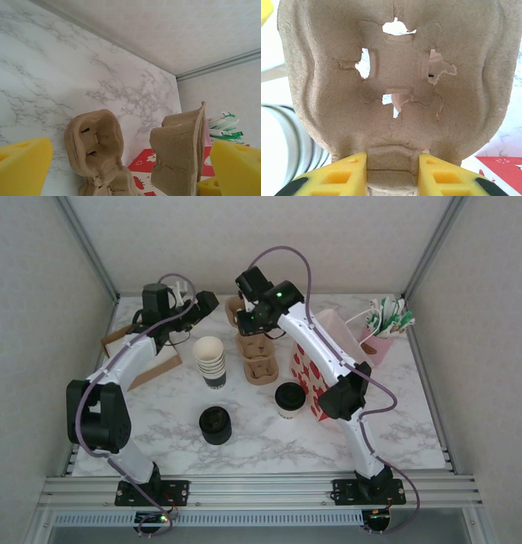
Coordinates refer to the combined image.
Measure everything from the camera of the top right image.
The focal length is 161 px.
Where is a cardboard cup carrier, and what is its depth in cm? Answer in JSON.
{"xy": [395, 73], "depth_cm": 8.9}
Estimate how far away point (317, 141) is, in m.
0.083
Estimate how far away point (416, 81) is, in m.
0.090
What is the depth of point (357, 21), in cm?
7.9
